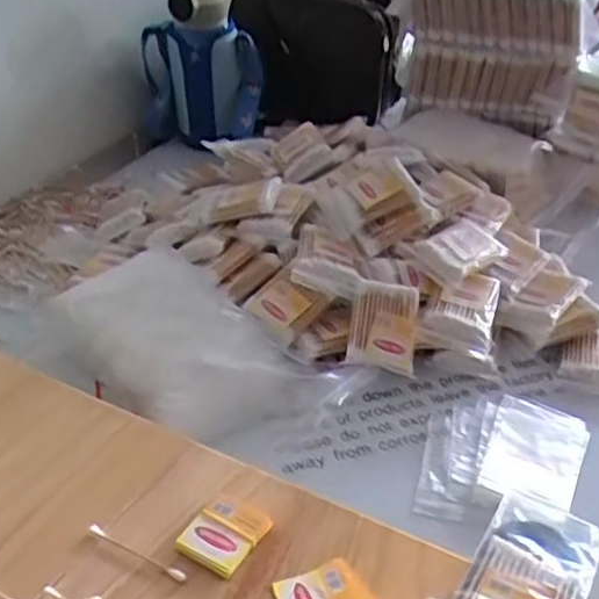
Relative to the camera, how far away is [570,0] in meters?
0.939

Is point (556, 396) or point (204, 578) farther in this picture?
point (556, 396)

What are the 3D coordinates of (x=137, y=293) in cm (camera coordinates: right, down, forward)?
(-14.2, -0.5, 65.0)

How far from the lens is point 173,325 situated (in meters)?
0.627

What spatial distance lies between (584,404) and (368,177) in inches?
11.73

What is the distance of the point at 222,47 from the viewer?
0.957m

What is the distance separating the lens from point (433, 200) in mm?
734

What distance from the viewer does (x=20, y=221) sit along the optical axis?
33.89 inches

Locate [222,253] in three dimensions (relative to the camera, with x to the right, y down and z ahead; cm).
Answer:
(-7.4, -4.4, 71.4)

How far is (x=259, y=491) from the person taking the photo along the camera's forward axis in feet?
1.581

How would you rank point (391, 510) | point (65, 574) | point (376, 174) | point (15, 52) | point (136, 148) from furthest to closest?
point (136, 148) > point (15, 52) > point (376, 174) > point (391, 510) > point (65, 574)

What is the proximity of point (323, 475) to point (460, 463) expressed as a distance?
10.7 cm

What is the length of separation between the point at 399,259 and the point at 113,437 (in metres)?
0.307

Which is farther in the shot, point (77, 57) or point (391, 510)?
point (77, 57)

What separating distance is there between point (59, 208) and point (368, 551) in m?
0.619

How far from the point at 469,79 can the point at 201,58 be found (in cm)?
34.4

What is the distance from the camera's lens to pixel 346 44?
1.046 metres

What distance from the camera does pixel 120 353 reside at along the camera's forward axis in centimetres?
60.1

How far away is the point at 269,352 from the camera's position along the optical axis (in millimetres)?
623

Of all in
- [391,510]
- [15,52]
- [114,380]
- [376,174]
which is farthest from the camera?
[15,52]

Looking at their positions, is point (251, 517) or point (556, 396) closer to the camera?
point (251, 517)

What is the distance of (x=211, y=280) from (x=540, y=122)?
52.3cm

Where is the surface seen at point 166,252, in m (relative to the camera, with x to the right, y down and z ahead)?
(-0.126, -0.044, 0.704)
